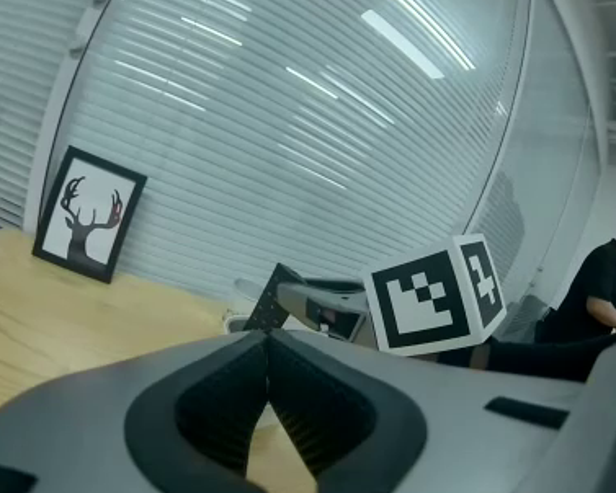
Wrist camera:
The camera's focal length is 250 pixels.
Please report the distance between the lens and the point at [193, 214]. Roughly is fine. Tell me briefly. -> 457 millimetres or so.
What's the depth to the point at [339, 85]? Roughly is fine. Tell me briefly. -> The point at [339, 85] sits about 457 millimetres away.
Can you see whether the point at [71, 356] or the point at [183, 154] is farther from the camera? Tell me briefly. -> It would be the point at [183, 154].
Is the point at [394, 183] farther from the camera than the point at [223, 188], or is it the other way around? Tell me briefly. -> The point at [394, 183], by depth.
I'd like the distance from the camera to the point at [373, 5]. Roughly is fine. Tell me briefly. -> About 399 millimetres from the camera.
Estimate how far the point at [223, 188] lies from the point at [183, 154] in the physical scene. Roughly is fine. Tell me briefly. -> Approximately 103 millimetres.
